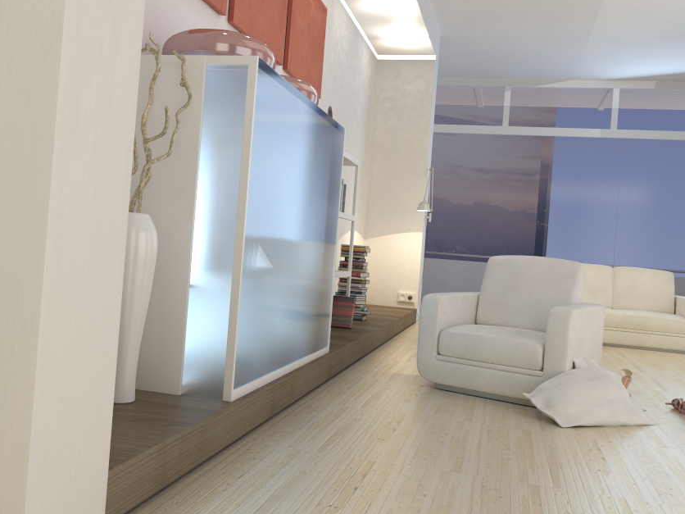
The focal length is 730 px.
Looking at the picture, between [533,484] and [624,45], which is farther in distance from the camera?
[624,45]

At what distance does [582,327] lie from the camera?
4.27 m

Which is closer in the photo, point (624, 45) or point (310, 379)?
point (310, 379)

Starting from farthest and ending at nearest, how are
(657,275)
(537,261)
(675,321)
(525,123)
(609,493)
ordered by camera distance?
(525,123), (657,275), (675,321), (537,261), (609,493)

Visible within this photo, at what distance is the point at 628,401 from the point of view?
3998mm

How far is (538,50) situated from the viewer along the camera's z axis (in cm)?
950

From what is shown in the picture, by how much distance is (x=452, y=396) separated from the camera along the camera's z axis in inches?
169

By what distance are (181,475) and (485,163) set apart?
15479 millimetres

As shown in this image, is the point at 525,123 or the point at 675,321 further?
the point at 525,123

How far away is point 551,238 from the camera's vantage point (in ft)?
36.1

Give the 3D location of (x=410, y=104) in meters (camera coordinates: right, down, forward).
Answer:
(0.82, -1.86, 8.85)

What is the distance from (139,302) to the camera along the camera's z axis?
2715 millimetres

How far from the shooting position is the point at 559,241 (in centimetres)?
1097

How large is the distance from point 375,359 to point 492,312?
106cm

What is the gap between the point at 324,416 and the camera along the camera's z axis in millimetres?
3506

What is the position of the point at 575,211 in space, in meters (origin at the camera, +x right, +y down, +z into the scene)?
(3.45, -0.68, 10.92)

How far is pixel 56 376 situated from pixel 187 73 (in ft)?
5.40

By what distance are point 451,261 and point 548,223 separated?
1.95m

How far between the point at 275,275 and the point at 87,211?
1.66 meters

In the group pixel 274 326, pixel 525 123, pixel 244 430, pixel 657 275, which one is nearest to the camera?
pixel 244 430

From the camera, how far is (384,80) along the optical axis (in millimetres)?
8914

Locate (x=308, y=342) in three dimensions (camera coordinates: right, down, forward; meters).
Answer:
(-0.19, 0.47, 4.03)

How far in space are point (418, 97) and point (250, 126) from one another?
6.23 meters
